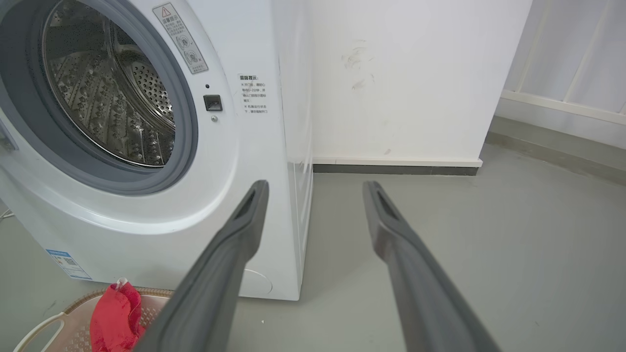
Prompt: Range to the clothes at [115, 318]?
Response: 0.408 m.

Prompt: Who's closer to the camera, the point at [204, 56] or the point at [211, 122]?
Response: The point at [204, 56].

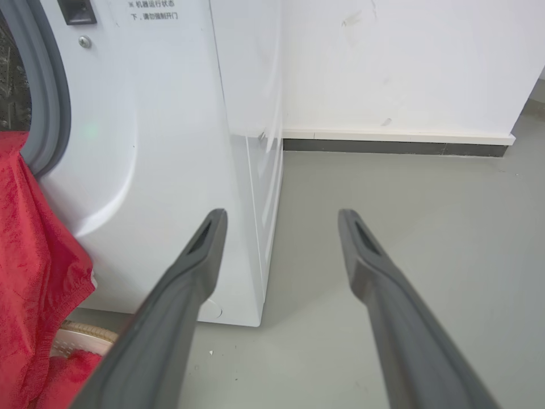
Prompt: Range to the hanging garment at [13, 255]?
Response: 0.310 m.

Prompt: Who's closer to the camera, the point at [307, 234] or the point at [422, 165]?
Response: The point at [307, 234].

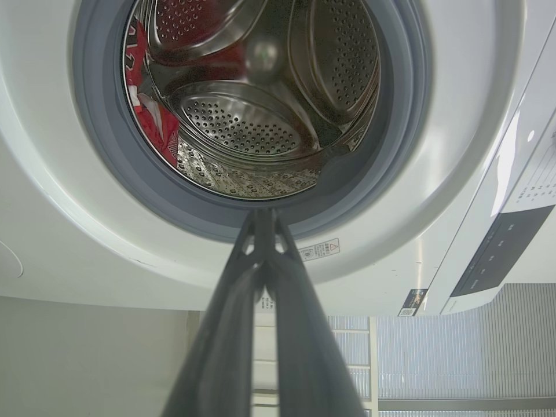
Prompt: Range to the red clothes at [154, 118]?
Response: 0.506 m.

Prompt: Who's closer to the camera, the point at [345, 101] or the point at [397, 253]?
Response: The point at [397, 253].

